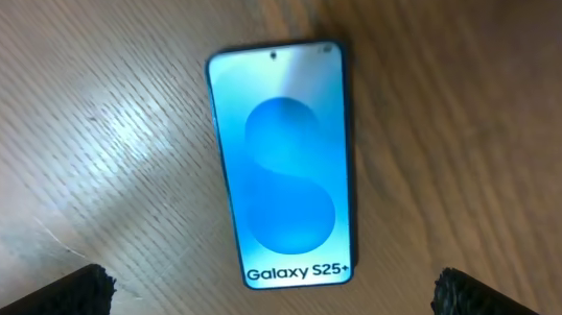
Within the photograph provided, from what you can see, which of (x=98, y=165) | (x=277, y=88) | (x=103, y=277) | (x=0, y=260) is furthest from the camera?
(x=0, y=260)

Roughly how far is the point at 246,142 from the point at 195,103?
3.6 cm

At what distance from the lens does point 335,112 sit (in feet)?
0.624

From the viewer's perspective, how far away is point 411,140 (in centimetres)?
20.6

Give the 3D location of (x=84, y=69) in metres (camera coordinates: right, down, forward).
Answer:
(-0.110, -0.049, 0.187)

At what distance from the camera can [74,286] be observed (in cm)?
7.8

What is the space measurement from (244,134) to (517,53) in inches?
6.21

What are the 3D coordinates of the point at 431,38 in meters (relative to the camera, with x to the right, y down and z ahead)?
(0.082, -0.065, 0.186)

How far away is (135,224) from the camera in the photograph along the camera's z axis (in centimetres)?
22.1

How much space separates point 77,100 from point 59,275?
0.429ft

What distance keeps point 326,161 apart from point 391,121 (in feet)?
0.147

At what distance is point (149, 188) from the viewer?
0.212 metres

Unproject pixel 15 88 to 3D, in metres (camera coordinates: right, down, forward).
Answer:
(-0.152, -0.040, 0.190)

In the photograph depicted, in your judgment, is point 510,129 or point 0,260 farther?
point 0,260

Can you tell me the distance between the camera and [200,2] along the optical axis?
0.177 metres

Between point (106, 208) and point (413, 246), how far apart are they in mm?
206

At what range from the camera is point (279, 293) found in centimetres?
24.3

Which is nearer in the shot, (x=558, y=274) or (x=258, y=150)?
(x=258, y=150)

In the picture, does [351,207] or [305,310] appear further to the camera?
[305,310]

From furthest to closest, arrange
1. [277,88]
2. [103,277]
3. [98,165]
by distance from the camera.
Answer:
[98,165]
[277,88]
[103,277]

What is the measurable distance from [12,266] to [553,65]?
36.7 cm

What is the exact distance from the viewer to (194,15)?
0.179 metres

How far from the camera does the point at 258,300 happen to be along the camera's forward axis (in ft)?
0.803
